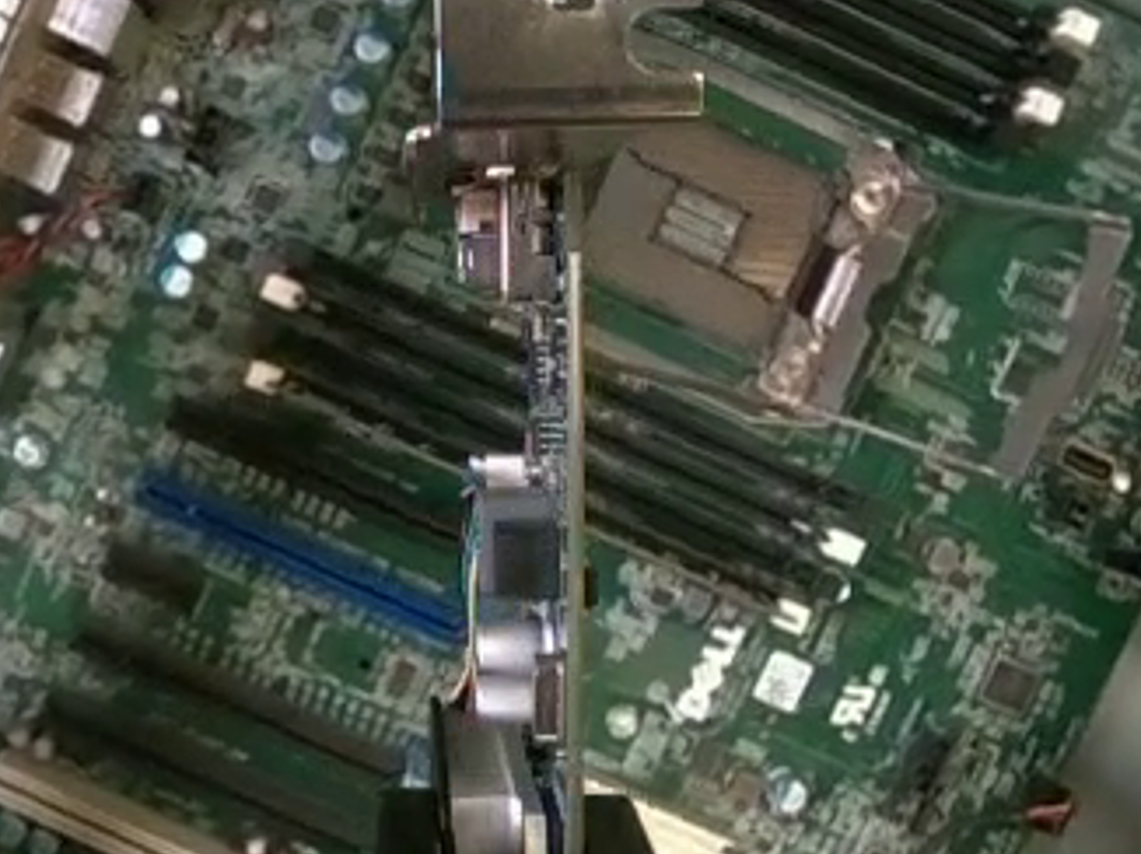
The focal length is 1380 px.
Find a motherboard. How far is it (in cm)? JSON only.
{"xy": [936, 309], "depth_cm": 33.9}
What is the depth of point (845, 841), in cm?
34.7
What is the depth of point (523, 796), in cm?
13.7
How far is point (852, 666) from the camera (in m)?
0.345
